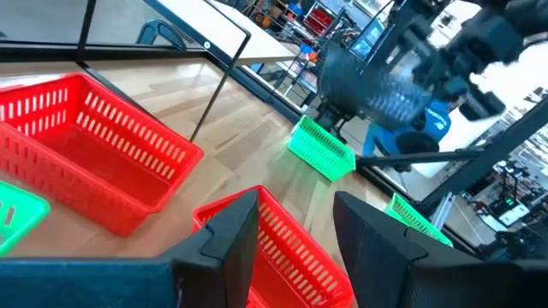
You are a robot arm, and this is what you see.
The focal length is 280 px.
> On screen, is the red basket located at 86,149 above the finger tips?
Yes.
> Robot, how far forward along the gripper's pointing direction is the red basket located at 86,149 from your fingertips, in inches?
6.9 in from the fingertips.
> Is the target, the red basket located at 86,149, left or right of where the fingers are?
Left, as far as I can tell.
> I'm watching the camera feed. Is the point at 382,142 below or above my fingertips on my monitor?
The point at 382,142 appears above the fingertips in the image.
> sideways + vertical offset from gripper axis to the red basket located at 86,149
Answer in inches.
It's 8.2 in to the left and 1.4 in down in the gripper's frame.
